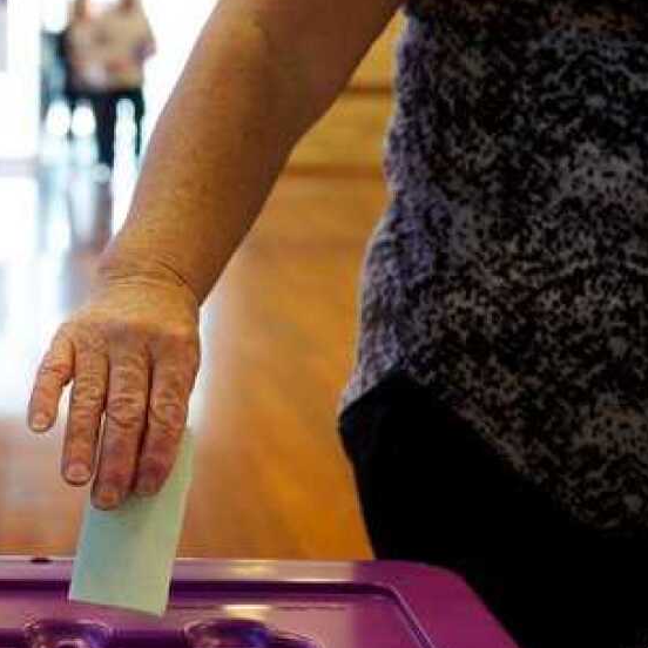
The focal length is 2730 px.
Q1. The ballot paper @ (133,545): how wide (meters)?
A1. The physical width of the ballot paper @ (133,545) comes out to 0.05 metres.

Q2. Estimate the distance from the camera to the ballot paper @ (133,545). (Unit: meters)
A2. The ballot paper @ (133,545) appears at a camera distance of 1.36 metres.

